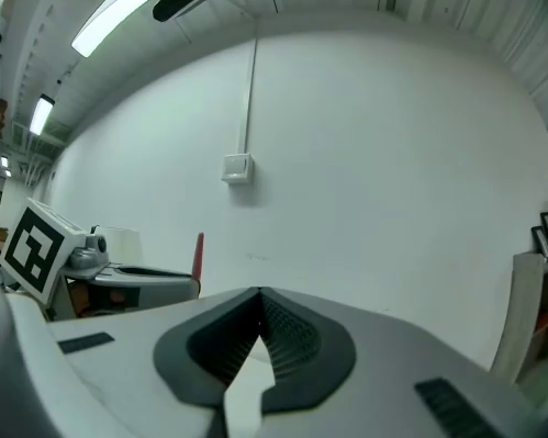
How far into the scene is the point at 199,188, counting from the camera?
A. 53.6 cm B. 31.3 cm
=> A
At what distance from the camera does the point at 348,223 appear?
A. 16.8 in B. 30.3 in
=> A
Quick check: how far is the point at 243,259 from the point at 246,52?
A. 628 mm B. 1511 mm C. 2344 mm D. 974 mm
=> D
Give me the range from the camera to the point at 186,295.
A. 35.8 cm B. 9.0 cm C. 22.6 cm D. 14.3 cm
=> D
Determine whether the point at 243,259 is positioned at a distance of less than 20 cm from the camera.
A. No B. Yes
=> A
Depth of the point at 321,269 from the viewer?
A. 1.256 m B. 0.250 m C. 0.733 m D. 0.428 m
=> D
